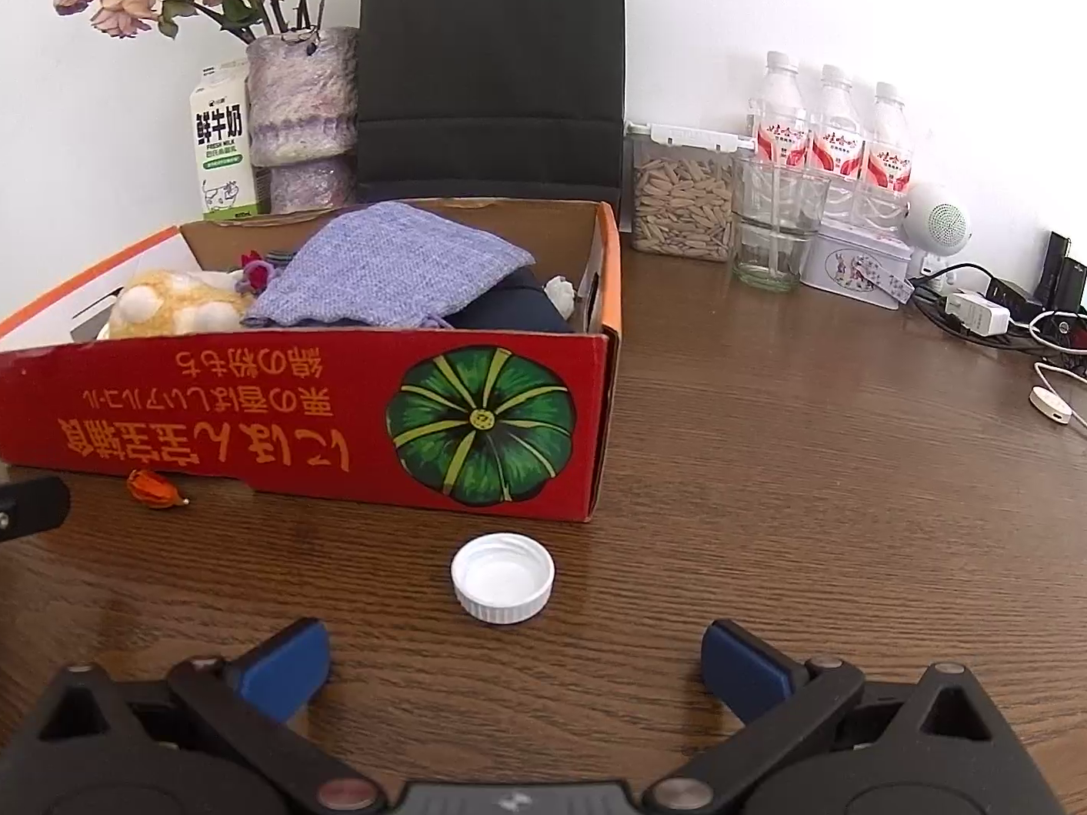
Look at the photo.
From the image, the width of the white bottle cap at (505,572) is estimated at 1.2 in.
From the camera's viewpoint, the closer of the red cardboard box at (497,422) and the yellow plush toy at (159,304) is the red cardboard box.
The white bottle cap at (505,572) lies at a distance from the red cardboard box at (497,422) of about 1.8 in.
